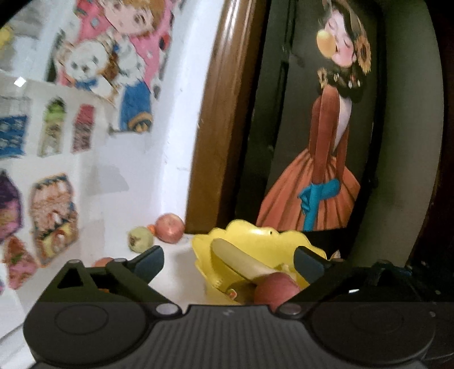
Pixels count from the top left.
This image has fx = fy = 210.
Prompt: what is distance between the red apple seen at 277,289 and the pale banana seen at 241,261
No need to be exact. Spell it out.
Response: seven centimetres

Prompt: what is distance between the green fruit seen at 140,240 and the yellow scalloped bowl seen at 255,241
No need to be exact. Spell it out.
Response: twenty-two centimetres

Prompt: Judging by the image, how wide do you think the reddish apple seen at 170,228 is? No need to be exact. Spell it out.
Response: seven centimetres

